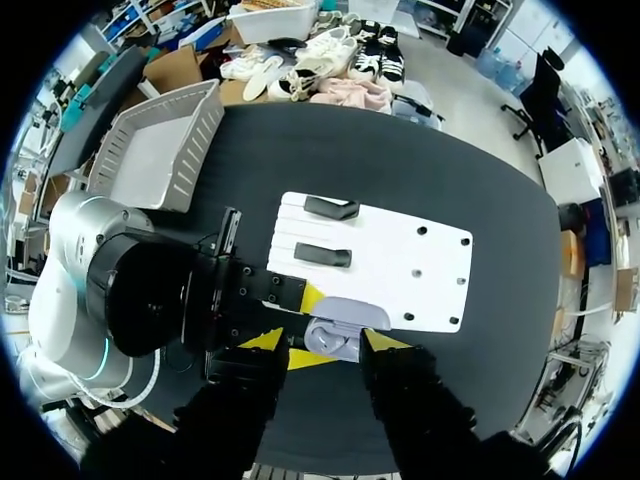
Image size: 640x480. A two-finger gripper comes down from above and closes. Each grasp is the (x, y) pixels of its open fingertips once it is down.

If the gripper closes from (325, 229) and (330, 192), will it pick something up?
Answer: Yes

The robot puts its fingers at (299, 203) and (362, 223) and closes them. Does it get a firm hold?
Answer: Yes

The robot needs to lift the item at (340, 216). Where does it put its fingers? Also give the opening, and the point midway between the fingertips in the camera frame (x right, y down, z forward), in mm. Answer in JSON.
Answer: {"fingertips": [[327, 226], [333, 196]], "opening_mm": 42, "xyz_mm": [8, -52, 273]}

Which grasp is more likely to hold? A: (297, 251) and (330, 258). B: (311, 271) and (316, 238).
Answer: B

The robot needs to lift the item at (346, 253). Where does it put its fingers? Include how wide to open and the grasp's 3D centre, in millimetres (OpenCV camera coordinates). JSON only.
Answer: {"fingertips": [[319, 272], [325, 240]], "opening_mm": 42, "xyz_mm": [-2, 7, 267]}

